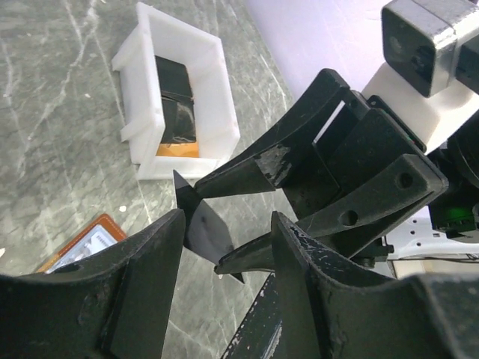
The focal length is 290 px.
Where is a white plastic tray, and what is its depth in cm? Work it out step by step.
Pixel: (160, 35)
Edge pixels: (123, 95), (228, 82)
Apparent size = √((228 − 123)² + (95 − 82)²) = 106 px
Real size ≈ 13.0 cm
Distance = focal length × real size ÷ apparent size = 290 × 13.0 ÷ 106 = 35.6 cm
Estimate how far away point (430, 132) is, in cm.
15.6
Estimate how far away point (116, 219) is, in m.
0.313
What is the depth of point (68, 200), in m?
0.284
